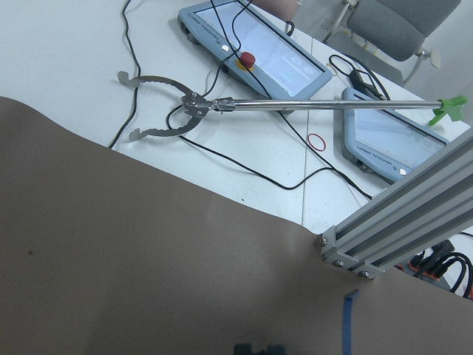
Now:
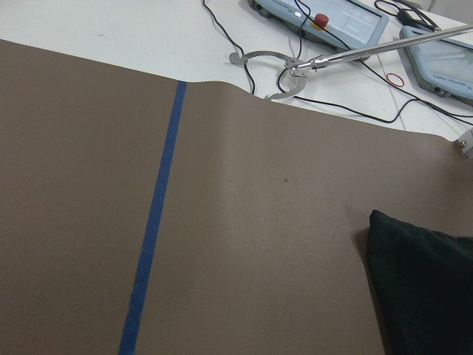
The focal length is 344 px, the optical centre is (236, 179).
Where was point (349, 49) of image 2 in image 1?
[269, 97]
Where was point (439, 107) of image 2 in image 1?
[353, 183]
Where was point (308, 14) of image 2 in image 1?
[236, 50]
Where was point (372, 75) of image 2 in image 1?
[291, 131]
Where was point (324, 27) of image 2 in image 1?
[249, 68]
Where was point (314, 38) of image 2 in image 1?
[237, 78]
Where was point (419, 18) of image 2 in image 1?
[370, 82]
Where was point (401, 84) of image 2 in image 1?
[321, 148]
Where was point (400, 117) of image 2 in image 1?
[304, 185]
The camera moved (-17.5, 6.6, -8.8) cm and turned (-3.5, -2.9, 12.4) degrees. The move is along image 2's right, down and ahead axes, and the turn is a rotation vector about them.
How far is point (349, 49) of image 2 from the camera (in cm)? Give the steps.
In image 1: (269, 97)
Lens distortion: small
With the camera's turn undone = (269, 97) rotated by (3.5, 2.9, -12.4) degrees = (266, 67)
Disparity in x = 266 - 349 = -83 px
Pixels from centre = 266 - 236 = 30 px
Depth = (focal length · move right - pixels from centre · move ahead) / disparity = (344 · (-17.5) - 30 · (-8.8)) / (-83) = (-6020 - (-264)) / (-83) = -5756 / (-83) = 69.3 cm
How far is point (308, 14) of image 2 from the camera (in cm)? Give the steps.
In image 1: (236, 50)
Lens distortion: small
With the camera's turn undone = (236, 50) rotated by (3.5, 2.9, -12.4) degrees = (223, 27)
Disparity in x = 223 - 308 = -85 px
Pixels from centre = 223 - 236 = -13 px
Depth = (focal length · move right - pixels from centre · move ahead) / disparity = (344 · (-17.5) - (-13) · (-8.8)) / (-85) = (-6020 - 114.4) / (-85) = -6134.4 / (-85) = 72.2 cm
